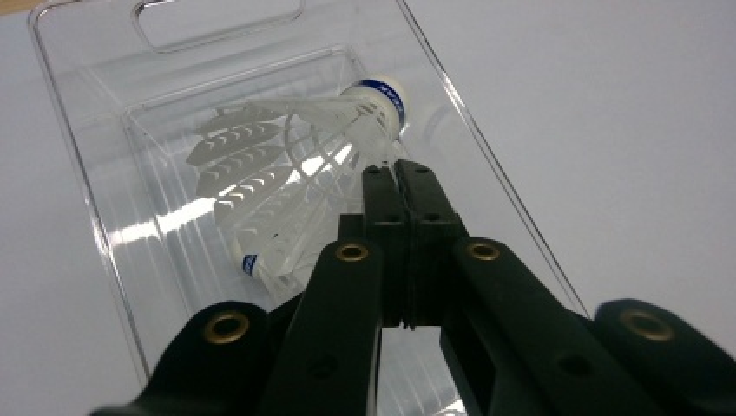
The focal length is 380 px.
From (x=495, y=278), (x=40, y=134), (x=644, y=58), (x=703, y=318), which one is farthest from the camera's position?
(x=644, y=58)

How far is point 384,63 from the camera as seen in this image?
0.867 ft

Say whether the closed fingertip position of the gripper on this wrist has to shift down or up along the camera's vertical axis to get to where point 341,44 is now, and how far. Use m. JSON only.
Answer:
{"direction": "up", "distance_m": 0.117}

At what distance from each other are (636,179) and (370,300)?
28.0cm

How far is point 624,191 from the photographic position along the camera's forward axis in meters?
0.262

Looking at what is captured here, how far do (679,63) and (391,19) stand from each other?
0.243 meters

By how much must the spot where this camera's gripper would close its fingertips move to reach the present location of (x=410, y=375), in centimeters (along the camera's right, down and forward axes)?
(1.3, 8.9, 9.3)

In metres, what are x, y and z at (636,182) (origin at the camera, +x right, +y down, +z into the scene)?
(0.191, -0.018, 0.266)

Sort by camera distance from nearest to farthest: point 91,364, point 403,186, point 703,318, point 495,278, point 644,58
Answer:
1. point 495,278
2. point 403,186
3. point 91,364
4. point 703,318
5. point 644,58

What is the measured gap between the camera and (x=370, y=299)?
65mm

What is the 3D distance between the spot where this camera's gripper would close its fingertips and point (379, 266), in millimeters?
39

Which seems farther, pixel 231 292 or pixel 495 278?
pixel 231 292

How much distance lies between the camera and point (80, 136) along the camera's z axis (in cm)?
21.7

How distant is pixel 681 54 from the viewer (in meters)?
0.312

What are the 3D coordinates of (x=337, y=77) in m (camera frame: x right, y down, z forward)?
(-0.021, -0.089, 0.254)

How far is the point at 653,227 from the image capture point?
257mm

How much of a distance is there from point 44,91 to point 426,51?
0.801 feet

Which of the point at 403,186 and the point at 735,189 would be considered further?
the point at 735,189

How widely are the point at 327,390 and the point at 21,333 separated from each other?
217mm

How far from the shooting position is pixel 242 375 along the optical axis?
2.06 inches

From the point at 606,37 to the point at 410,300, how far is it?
32.8 centimetres

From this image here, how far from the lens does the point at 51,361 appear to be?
0.597 ft

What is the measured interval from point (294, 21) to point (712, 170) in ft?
1.071

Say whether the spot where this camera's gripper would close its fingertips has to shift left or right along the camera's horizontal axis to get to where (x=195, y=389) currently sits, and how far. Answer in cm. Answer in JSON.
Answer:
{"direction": "left", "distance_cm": 3.3}

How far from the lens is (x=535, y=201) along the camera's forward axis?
249 mm

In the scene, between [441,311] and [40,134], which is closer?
[441,311]

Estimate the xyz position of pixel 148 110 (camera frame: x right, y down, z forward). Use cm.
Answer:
(-13.4, -6.0, 22.8)
